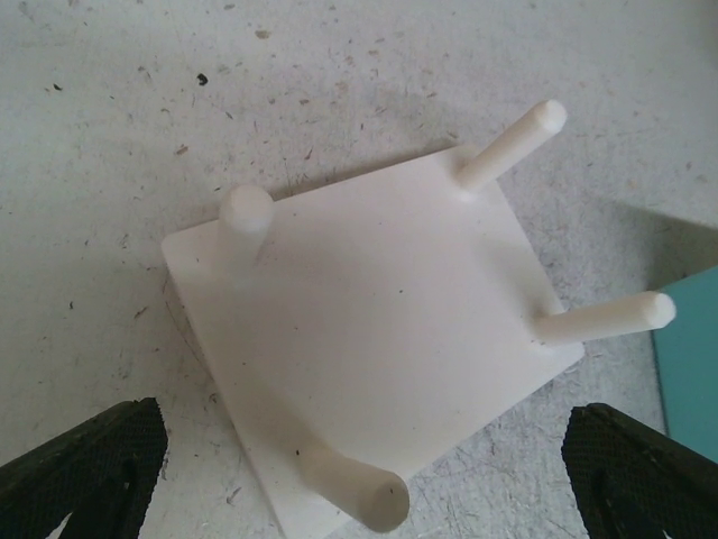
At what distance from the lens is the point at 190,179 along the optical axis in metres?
0.182

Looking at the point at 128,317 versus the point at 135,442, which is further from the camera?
the point at 128,317

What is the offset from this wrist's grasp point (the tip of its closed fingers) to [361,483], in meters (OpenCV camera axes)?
(-0.002, 0.017, 0.011)

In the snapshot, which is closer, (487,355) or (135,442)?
(135,442)

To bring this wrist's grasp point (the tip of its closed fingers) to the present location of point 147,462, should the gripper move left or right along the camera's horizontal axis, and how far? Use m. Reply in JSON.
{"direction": "left", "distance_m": 0.047}

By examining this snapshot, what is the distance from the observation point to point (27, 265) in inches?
6.02

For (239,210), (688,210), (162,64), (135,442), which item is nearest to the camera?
(135,442)

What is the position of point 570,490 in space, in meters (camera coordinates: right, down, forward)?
(0.097, 0.102, 0.205)

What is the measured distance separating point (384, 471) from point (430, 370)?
7.5cm

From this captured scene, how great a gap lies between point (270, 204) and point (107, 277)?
0.288ft

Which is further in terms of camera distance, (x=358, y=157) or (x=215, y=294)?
(x=358, y=157)

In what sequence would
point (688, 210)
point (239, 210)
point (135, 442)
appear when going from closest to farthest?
point (135, 442), point (239, 210), point (688, 210)

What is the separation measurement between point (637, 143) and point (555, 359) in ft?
0.623

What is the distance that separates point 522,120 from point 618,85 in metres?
0.201

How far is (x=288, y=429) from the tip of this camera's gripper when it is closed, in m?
0.068

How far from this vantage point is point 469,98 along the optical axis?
253 millimetres

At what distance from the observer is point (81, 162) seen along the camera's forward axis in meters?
0.169

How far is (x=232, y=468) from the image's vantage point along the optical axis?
158 millimetres

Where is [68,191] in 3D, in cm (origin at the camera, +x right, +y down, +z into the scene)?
(-11.3, -3.2, 16.4)

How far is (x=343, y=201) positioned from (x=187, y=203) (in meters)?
0.064

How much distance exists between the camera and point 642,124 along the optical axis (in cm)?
30.6

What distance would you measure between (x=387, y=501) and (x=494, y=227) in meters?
0.146

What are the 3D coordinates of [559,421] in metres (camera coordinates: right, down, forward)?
(0.095, 0.072, 0.213)

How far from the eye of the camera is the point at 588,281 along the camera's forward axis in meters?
0.246

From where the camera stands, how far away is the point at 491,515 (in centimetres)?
18.8

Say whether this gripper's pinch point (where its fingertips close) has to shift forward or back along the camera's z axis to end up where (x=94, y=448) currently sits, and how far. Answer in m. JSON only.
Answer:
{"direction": "back", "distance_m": 0.022}

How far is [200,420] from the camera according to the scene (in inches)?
6.24
